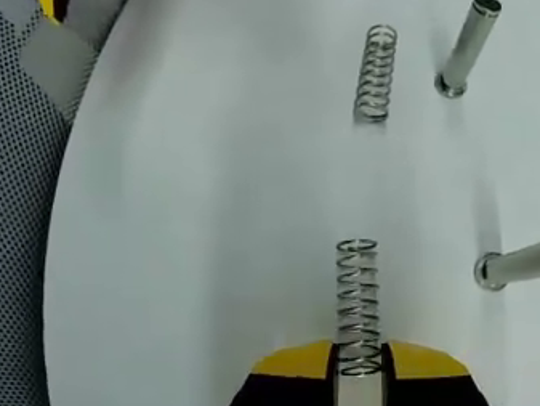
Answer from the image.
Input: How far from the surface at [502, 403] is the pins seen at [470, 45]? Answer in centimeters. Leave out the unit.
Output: 15.2
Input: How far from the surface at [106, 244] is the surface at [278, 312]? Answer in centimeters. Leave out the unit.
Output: 9.0
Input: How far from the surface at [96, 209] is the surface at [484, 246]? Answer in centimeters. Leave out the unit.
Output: 18.4
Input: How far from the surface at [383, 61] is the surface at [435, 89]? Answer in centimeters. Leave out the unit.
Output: 2.9
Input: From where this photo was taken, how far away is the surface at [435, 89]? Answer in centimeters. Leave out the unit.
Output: 14.5
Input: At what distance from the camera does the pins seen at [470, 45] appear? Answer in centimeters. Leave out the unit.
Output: 10.9
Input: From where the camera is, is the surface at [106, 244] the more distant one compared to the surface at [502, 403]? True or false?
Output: True.
